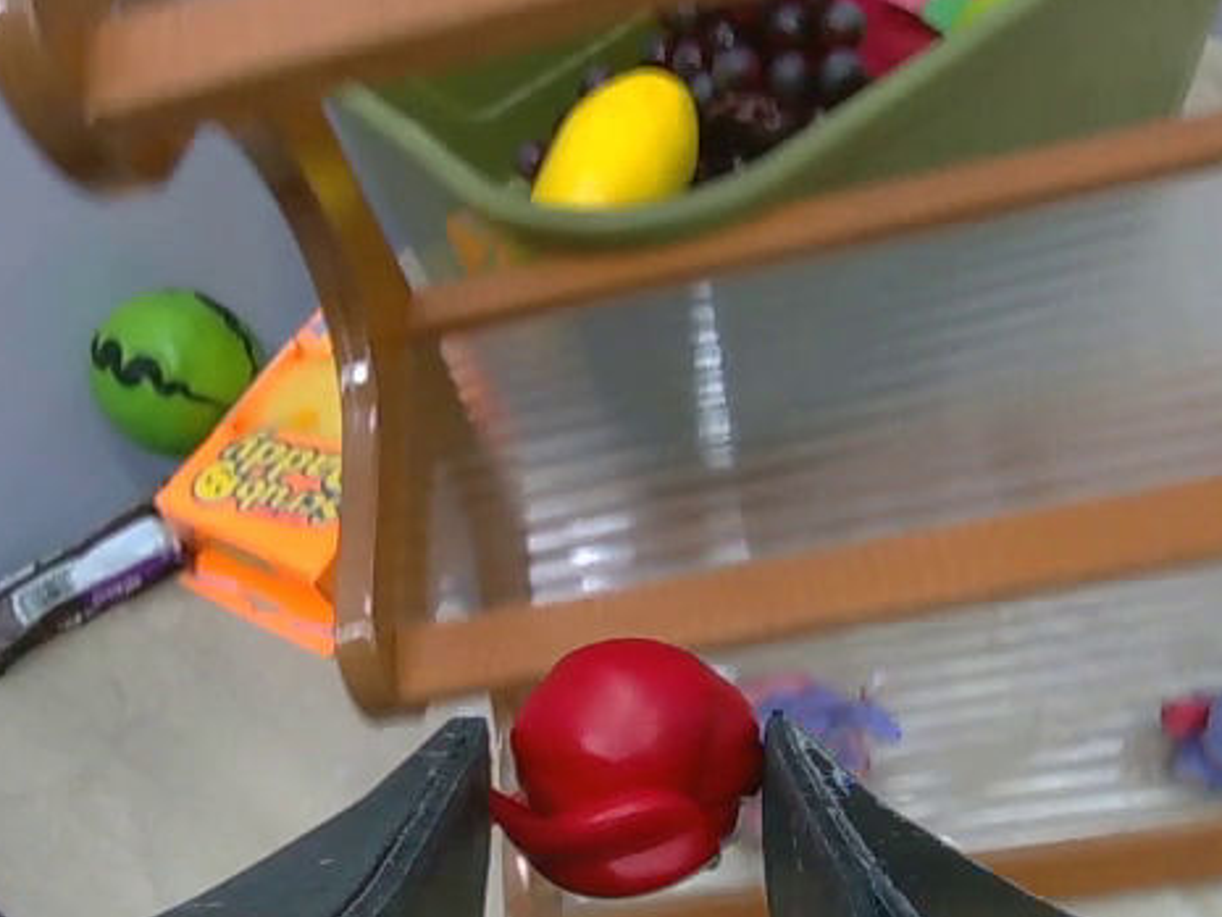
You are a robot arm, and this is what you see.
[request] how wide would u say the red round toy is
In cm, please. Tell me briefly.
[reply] About 3.1 centimeters, judging by the image.
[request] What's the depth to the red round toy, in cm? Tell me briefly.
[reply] It's roughly 12.9 centimeters from the lens.
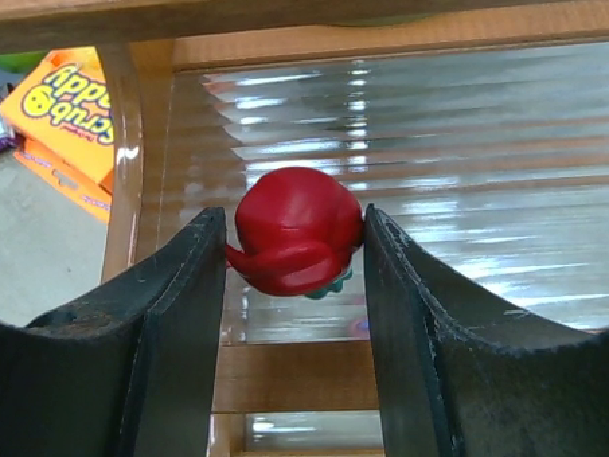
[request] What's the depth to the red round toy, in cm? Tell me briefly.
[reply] It's roughly 13.0 centimeters from the lens.
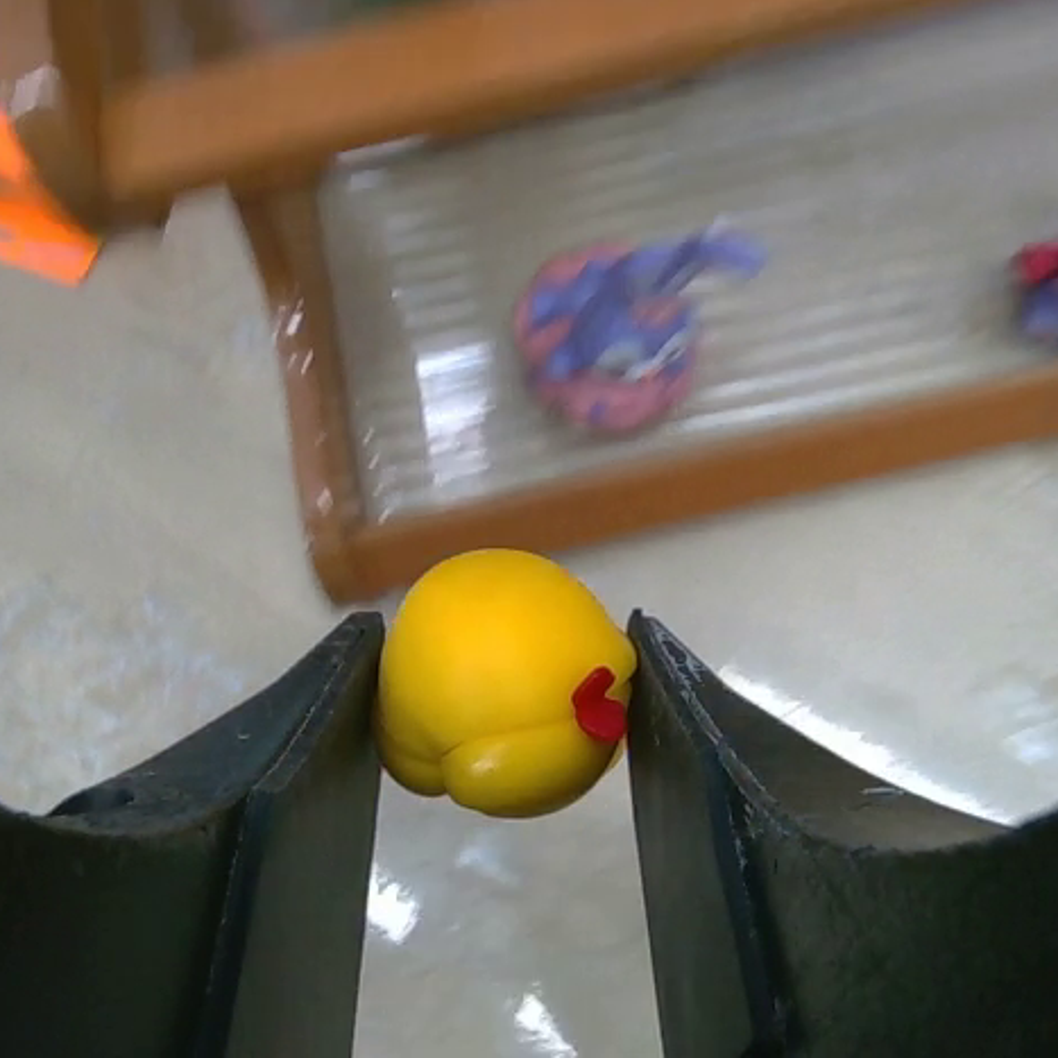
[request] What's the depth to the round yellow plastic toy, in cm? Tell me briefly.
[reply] It's roughly 11.1 centimeters from the lens.
